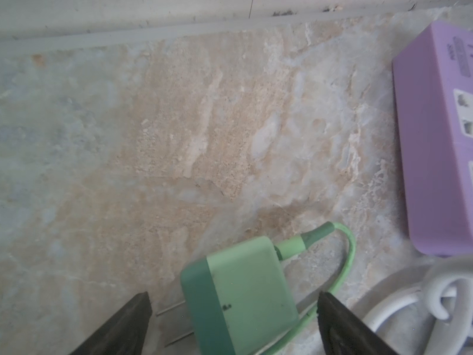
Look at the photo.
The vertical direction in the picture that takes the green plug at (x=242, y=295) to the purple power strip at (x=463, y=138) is up.
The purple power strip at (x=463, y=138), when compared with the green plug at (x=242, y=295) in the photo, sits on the right.
